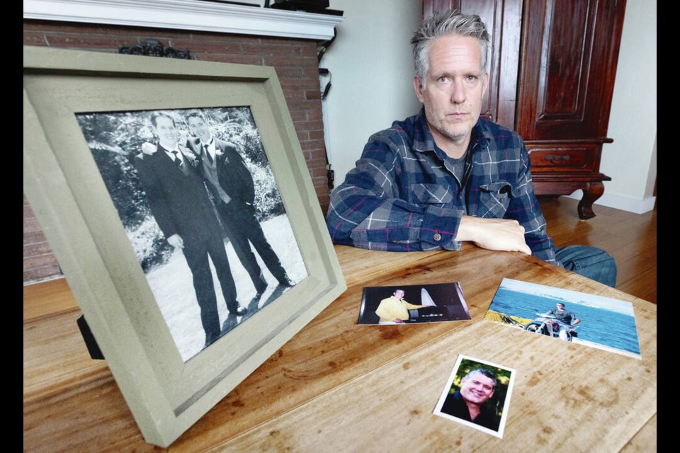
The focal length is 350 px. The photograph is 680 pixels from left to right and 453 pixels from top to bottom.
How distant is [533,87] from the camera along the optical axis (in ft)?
7.23

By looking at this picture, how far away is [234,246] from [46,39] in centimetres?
216

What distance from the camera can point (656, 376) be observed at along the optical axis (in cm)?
40

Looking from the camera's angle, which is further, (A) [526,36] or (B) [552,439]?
(A) [526,36]

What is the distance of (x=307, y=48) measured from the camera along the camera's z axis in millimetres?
2439

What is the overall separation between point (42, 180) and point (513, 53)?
2492 mm

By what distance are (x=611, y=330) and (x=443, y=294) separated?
0.74ft

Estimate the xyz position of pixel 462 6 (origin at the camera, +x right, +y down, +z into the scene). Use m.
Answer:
(0.72, -1.29, 2.07)

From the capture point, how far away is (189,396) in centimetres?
36

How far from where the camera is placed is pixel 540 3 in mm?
2041

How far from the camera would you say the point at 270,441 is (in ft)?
1.16

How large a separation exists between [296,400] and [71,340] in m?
0.37

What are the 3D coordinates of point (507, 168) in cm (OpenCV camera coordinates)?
(54, -18, 113)

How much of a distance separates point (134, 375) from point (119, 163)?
0.66ft

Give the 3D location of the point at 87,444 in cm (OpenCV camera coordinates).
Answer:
(-25, 22, 35)

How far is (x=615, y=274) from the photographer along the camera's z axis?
109cm

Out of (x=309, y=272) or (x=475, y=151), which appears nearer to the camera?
(x=309, y=272)

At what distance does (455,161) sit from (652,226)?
2146 millimetres

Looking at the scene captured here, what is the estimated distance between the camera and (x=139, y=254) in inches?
13.8

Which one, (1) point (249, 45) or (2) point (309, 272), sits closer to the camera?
(2) point (309, 272)

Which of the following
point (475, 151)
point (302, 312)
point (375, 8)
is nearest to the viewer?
point (302, 312)

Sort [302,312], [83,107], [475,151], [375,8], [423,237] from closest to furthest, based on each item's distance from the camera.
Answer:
[83,107], [302,312], [423,237], [475,151], [375,8]

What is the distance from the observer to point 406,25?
9.14 feet
